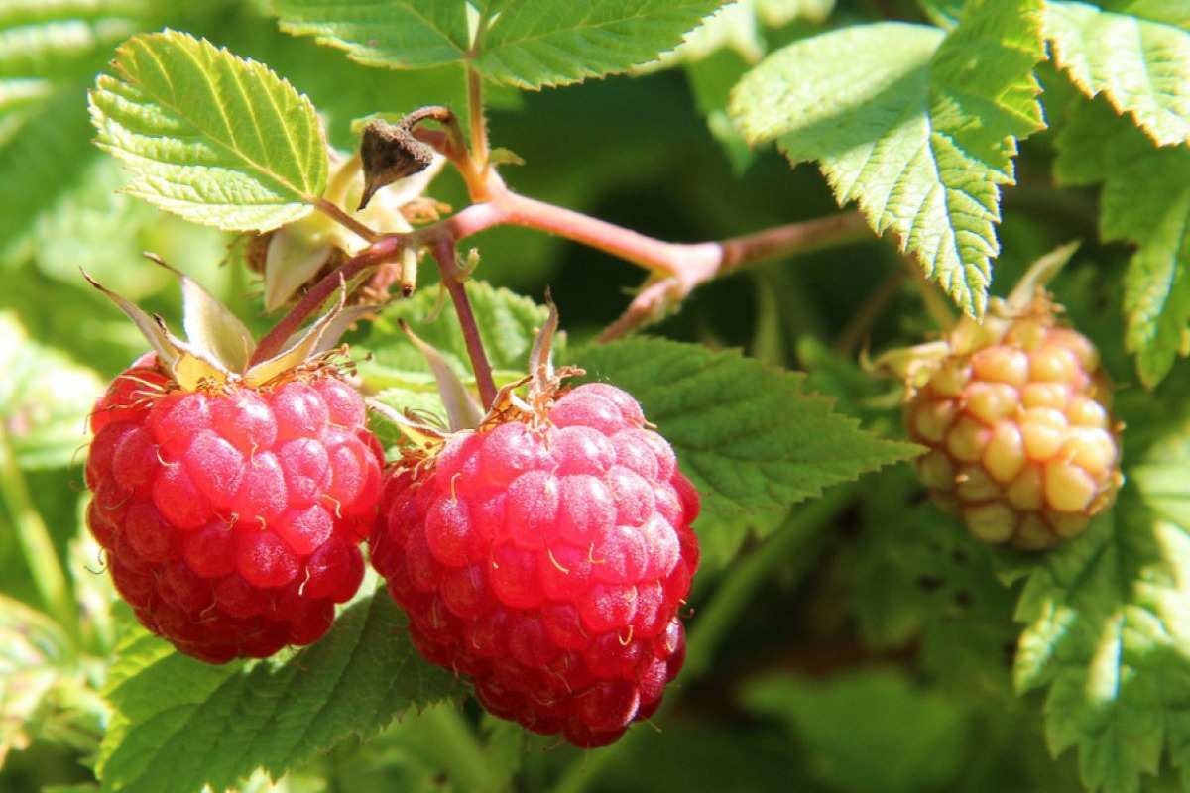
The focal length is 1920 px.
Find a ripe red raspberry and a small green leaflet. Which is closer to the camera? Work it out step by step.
Ripe red raspberry: at (547, 561), depth ≈ 11.2 cm
Small green leaflet: at (739, 422), depth ≈ 13.4 cm
Depths: 11.2 < 13.4
Closer to the camera: ripe red raspberry
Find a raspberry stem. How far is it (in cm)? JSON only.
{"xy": [466, 321], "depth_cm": 12.1}
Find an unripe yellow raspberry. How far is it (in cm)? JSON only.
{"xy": [1017, 429], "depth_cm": 14.1}
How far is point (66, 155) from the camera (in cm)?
18.9
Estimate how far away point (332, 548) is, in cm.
11.6
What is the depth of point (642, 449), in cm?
11.5
